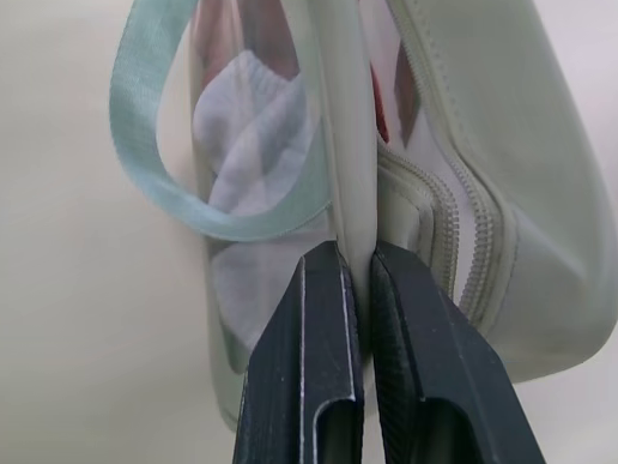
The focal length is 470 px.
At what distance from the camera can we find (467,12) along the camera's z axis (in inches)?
4.45

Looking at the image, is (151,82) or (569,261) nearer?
(569,261)

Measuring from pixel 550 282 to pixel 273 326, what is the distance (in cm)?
6.0

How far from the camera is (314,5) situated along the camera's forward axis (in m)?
0.094

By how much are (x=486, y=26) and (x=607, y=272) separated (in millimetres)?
63

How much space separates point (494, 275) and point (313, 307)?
0.043 metres

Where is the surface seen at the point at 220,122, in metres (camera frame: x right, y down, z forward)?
(-0.034, -0.042, 0.182)

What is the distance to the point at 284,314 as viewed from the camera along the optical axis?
0.234ft

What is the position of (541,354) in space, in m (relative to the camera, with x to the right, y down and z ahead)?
(0.049, 0.026, 0.100)

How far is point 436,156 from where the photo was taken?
0.105 meters

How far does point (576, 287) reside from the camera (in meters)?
0.096

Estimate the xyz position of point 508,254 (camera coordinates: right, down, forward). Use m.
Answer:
(0.039, 0.004, 0.093)

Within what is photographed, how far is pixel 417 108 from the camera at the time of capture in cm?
11.4

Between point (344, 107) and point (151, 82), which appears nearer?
point (344, 107)

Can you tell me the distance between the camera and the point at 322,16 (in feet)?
0.306

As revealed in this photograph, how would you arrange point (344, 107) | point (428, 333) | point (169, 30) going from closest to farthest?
point (428, 333)
point (344, 107)
point (169, 30)

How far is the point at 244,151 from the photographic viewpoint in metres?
0.184

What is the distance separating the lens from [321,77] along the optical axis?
0.093m

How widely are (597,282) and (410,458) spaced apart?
6.0 cm

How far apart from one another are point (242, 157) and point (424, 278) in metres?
0.123

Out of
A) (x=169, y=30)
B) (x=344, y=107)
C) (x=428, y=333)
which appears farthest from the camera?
(x=169, y=30)

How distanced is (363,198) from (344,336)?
0.031 m

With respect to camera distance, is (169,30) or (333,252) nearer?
(333,252)
